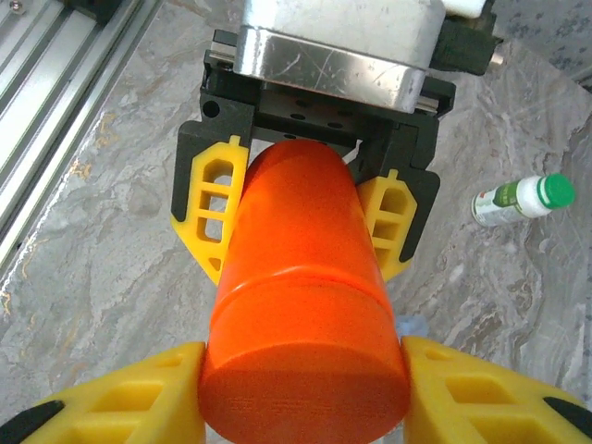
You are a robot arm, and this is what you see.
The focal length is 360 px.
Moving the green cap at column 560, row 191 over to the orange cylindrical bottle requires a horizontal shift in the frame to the left.
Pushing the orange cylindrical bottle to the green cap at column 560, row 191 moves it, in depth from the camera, farther
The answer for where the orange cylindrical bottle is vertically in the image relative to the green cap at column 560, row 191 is down.
